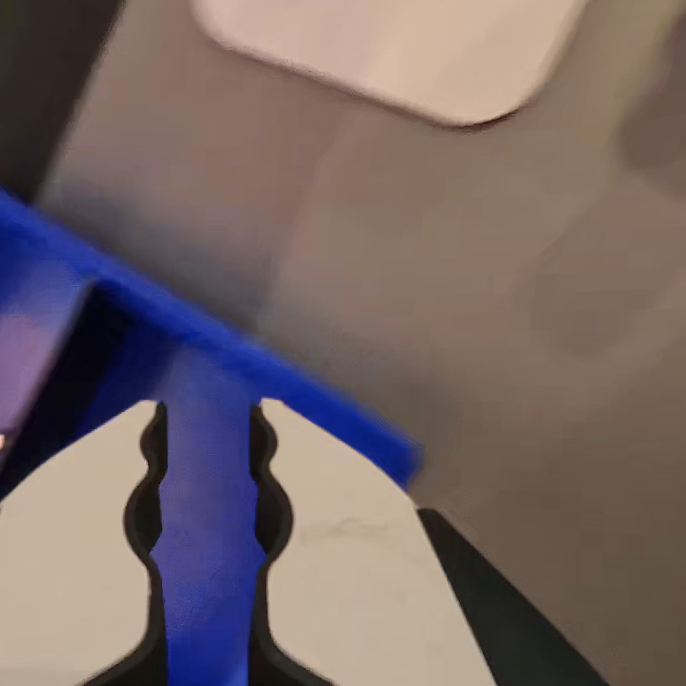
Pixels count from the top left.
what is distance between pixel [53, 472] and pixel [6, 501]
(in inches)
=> 0.4 inches
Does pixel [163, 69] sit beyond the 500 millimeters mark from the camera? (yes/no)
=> no
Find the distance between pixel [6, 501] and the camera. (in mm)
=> 80 millimeters
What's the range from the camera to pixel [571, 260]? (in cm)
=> 29.8 centimeters
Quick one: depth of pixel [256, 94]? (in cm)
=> 30.7 centimeters
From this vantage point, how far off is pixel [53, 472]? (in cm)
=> 8.9 centimeters
